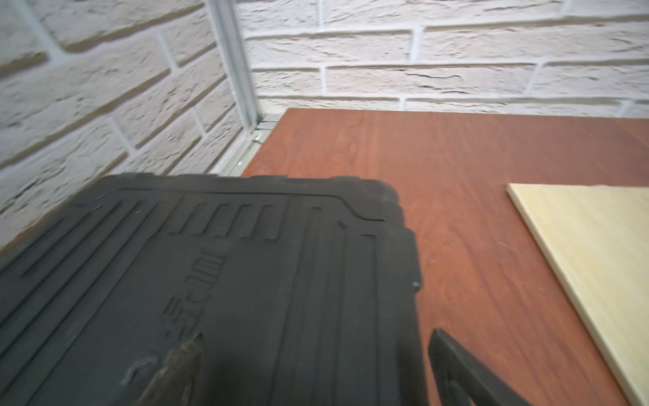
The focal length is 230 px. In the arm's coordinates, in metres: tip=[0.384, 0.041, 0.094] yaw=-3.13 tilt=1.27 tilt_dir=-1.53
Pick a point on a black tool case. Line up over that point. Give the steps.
Black tool case: pixel (273, 264)
Where the gripper would land: (322, 347)
Error right in the image ≈ -0.029 m
Error up in the image ≈ 0.042 m
Image right, in the arm's axes = (cos(yaw), sin(yaw)) = (cos(-3.13), sin(-3.13)) = (-1.000, -0.012)
Image up, in the arm's axes = (-sin(yaw), cos(yaw)) = (0.012, -1.000)
Move = error right × image right + error up × image up = -0.029 × (-1.000, -0.012) + 0.042 × (0.012, -1.000) = (0.030, -0.042) m
Target = tip + move = (0.384, 0.041) + (0.030, -0.042) = (0.414, -0.001) m
Distance to move = √(0.030² + (-0.042)²) = 0.052 m
Lined up before moving (within 0.02 m)? 0.052 ≥ 0.02, so no
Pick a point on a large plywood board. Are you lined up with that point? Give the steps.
Large plywood board: pixel (586, 223)
Where the gripper would land: (322, 347)
Error right in the image ≈ 0.250 m
Error up in the image ≈ 0.114 m
Image right, in the arm's axes = (cos(yaw), sin(yaw)) = (cos(-3.13), sin(-3.13)) = (-1.000, -0.012)
Image up, in the arm's axes = (-sin(yaw), cos(yaw)) = (0.012, -1.000)
Move = error right × image right + error up × image up = 0.250 × (-1.000, -0.012) + 0.114 × (0.012, -1.000) = (-0.249, -0.117) m
Target = tip + move = (0.384, 0.041) + (-0.249, -0.117) = (0.135, -0.076) m
Distance to move = √((-0.249)² + (-0.117)²) = 0.275 m
Lined up (within 0.02 m)? 0.275 ≥ 0.02, so no
